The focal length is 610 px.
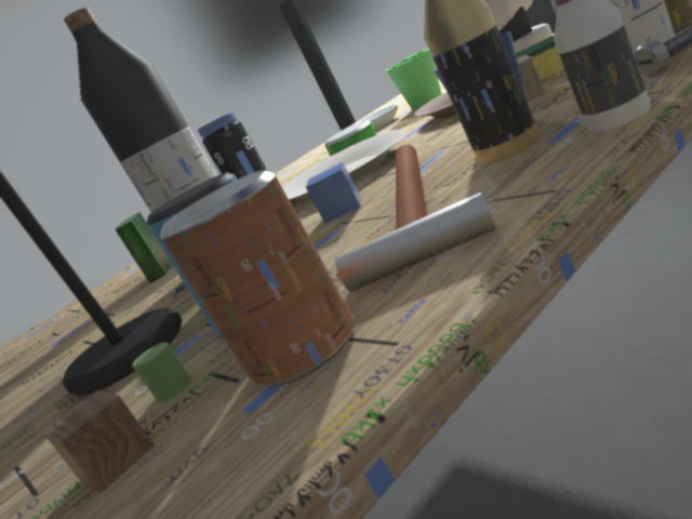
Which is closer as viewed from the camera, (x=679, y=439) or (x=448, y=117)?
(x=448, y=117)

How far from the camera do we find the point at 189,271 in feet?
1.107

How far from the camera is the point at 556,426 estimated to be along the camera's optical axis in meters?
1.312

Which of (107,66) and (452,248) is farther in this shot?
(107,66)

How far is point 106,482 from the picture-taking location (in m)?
0.345

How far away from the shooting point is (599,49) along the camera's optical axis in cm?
46.4

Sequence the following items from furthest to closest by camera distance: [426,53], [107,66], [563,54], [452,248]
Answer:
1. [426,53]
2. [107,66]
3. [563,54]
4. [452,248]

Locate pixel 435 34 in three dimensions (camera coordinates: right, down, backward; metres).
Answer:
(0.076, -0.193, -0.525)

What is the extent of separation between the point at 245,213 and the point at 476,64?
29.5cm

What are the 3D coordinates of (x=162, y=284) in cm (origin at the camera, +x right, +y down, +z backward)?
(-23.3, 3.2, -78.2)

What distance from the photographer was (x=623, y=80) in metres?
0.472

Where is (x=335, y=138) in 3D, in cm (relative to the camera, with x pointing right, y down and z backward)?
(-1.6, -19.3, -98.2)

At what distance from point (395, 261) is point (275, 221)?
0.370 feet

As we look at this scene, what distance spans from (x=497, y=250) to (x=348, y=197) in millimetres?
287

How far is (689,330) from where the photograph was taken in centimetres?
138.4

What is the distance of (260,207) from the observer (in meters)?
0.327

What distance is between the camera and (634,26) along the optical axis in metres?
0.605

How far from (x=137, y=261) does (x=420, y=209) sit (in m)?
0.488

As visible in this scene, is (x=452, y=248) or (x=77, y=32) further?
(x=77, y=32)

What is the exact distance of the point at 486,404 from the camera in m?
1.492

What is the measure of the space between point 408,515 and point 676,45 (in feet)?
3.430

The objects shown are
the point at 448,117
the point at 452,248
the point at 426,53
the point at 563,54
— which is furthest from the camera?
the point at 426,53

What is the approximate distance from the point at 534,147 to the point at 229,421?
0.358 meters
